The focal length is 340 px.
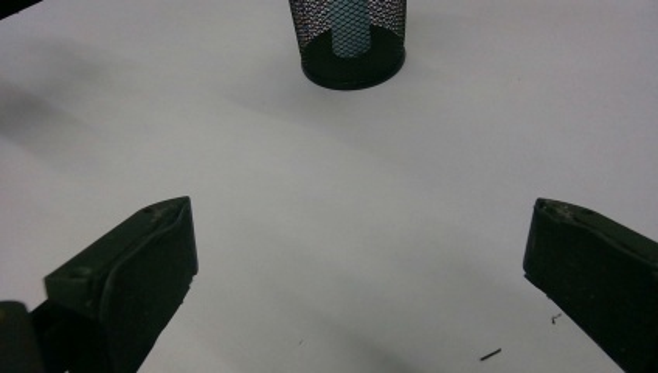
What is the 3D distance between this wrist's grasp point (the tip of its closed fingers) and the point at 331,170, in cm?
9.2

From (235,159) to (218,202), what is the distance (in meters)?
0.034

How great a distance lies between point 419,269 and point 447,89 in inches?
5.38

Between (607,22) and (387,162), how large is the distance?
0.218m

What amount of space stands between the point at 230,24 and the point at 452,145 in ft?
0.840

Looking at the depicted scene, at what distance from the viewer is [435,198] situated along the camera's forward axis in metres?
0.181

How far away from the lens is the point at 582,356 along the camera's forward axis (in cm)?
12.9

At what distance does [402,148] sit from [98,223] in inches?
7.41

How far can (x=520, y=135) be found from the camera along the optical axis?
200 millimetres

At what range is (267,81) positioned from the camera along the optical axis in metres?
0.267

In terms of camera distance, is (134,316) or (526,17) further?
(526,17)

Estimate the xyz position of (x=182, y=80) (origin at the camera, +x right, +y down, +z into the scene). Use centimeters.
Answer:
(-12.3, -9.0, 28.4)

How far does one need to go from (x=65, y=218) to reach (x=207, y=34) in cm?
21.1

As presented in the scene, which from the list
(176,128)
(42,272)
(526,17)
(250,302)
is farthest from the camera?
(526,17)

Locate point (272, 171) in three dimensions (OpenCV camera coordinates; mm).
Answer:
(-35, -9, 208)

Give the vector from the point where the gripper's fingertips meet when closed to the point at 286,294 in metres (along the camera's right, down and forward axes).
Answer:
(-0.029, 0.045, 0.047)

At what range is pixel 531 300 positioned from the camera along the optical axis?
0.144 metres

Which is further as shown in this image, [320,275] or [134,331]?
[320,275]

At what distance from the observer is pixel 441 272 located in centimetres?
15.6

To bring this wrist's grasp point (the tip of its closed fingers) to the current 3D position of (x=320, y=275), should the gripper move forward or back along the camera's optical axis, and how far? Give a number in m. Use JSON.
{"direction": "forward", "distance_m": 0.051}

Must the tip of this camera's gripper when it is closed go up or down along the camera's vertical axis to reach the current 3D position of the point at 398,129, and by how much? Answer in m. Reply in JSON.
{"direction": "up", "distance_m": 0.043}

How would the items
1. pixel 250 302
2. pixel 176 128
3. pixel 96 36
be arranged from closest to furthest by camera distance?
pixel 250 302
pixel 176 128
pixel 96 36

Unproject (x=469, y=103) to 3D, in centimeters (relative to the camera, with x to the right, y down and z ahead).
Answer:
(9.3, -5.5, 22.3)

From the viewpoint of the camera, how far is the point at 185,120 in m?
0.250

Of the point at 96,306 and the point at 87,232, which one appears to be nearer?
the point at 96,306

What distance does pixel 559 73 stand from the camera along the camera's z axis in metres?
0.229

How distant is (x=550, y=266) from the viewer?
0.255 ft
